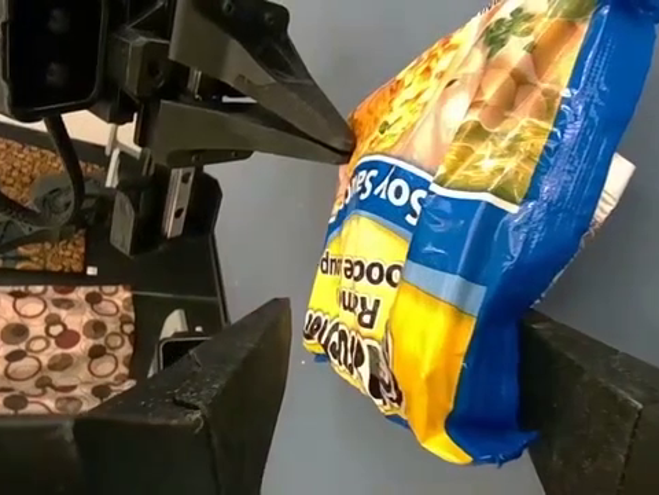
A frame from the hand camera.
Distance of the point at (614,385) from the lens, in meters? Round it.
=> The point at (614,385) sits about 0.06 m away.
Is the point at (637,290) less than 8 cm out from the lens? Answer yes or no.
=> No.
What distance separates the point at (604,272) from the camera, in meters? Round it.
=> The point at (604,272) sits about 0.11 m away.
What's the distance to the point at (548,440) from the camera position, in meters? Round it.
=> Looks like 0.08 m.
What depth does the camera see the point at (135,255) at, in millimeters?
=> It's roughly 227 mm from the lens.
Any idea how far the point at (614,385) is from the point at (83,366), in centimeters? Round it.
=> approx 168 cm
